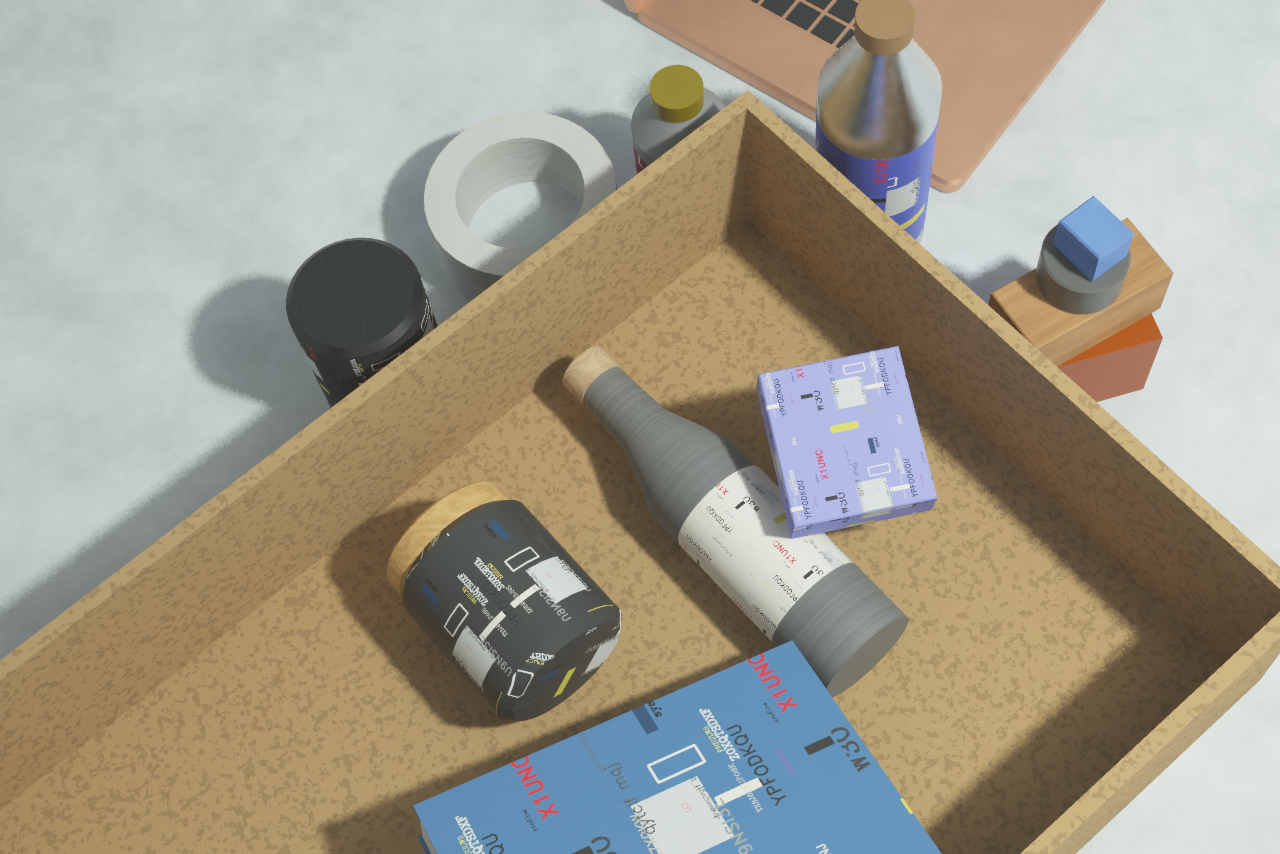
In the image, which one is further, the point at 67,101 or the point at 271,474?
the point at 67,101

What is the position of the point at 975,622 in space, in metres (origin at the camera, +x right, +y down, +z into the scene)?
(0.181, 0.105, 1.014)

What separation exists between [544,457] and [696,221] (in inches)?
6.34

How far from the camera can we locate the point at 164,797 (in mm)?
1003

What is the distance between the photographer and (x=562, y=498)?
106.2cm

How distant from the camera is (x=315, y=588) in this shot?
1048 millimetres

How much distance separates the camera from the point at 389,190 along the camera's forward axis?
1162 mm

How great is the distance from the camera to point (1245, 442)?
1052mm

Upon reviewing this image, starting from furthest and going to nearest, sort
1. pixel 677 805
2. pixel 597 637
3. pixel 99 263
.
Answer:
pixel 99 263 → pixel 597 637 → pixel 677 805

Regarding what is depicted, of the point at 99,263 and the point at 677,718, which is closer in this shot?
the point at 677,718

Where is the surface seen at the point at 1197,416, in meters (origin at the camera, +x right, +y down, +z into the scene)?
(0.314, -0.006, 1.060)

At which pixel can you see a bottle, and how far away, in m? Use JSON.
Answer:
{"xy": [882, 112], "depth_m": 0.979}

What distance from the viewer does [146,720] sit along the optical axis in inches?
40.23

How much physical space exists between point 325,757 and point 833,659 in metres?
0.277

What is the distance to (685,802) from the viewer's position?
90.5cm

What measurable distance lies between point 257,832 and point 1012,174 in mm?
580

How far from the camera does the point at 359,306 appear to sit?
1000 mm

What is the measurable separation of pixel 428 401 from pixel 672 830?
270mm
